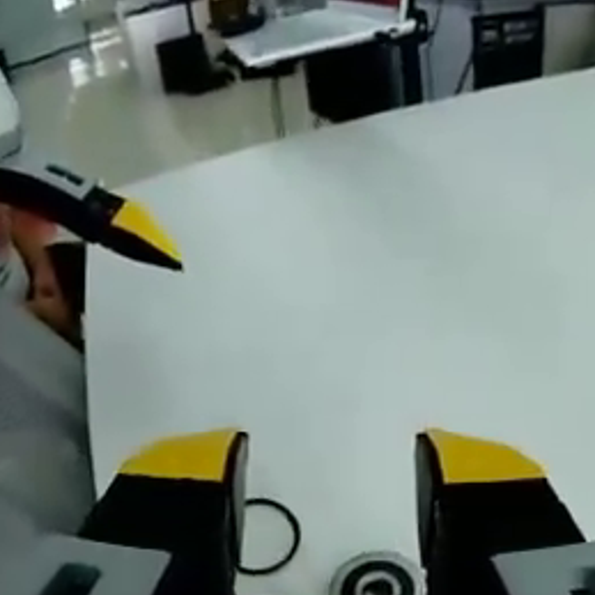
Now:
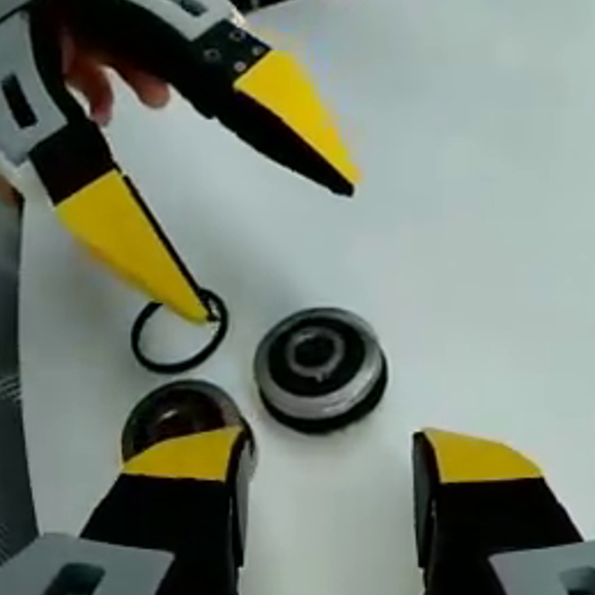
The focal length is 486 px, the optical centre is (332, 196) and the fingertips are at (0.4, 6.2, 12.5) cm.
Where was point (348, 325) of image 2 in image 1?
[400, 567]
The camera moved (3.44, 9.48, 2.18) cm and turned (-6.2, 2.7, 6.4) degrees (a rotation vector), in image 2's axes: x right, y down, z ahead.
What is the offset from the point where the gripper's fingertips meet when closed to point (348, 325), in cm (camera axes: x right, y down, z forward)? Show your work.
In image 1: (400, 567)
Lens distortion: too large to triangulate
Depth ~ 15.7 cm
Right of the camera = (x - centre x) * depth / focal length = (348 - 332) * 15.7 / 486 = 0.5 cm
Down from the camera = (y - centre y) * depth / focal length = (325 - 196) * 15.7 / 486 = 4.2 cm
Offset = (right, down, depth) - fingertips = (0.5, 4.2, 15.7) - (0.4, 6.2, 12.5) = (0.1, -2.0, 3.2) cm
If I closed now, would that point be between the fingertips? no
